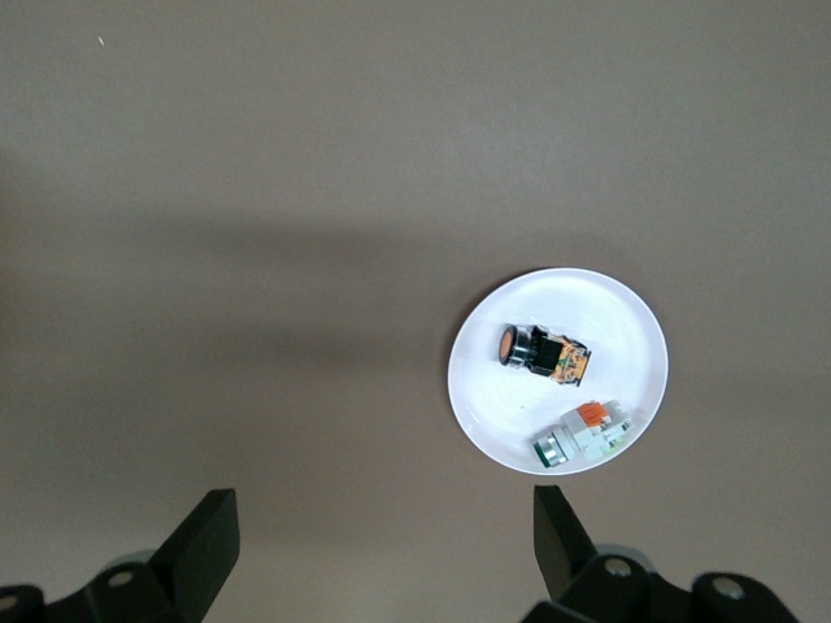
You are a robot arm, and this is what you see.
the white plate seen at 507,408 depth along approach from fingertips (inches) = 10.8
the white plate seen at 507,408 side-to-side offset from the gripper axis (inches) = right: 3.6
